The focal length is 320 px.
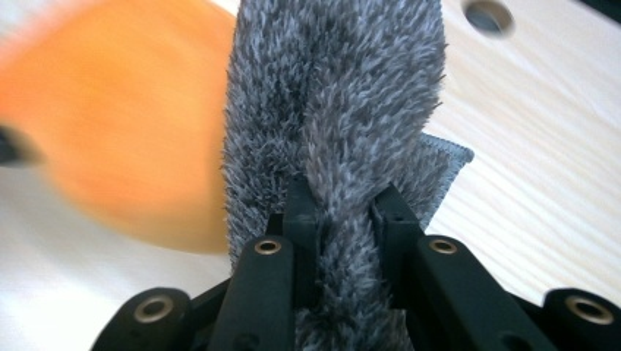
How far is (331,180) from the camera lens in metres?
0.084

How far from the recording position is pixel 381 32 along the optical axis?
7.9 cm

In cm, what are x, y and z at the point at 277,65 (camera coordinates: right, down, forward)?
(-0.9, -3.1, 8.8)

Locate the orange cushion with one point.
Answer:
(125, 132)

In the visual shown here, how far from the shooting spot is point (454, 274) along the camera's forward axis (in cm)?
6.1

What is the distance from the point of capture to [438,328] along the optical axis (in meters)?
0.057

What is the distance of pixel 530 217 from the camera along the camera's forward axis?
232 mm

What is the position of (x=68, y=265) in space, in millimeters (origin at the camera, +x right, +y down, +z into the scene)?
(-142, 52, 185)

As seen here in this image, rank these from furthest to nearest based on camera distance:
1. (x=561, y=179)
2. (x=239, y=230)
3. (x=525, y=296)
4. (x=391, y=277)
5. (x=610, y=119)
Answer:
(x=610, y=119) → (x=561, y=179) → (x=525, y=296) → (x=239, y=230) → (x=391, y=277)

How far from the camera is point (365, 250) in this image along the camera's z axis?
80mm

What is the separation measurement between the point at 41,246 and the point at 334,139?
0.661 feet

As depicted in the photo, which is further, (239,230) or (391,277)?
(239,230)

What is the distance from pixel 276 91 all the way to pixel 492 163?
0.709ft

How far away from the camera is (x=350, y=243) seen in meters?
0.080

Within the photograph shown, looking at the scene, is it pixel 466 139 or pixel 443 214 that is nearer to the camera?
pixel 443 214

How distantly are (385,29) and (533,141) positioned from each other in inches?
9.46

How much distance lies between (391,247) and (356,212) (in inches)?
0.50

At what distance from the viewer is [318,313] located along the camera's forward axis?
0.270 feet
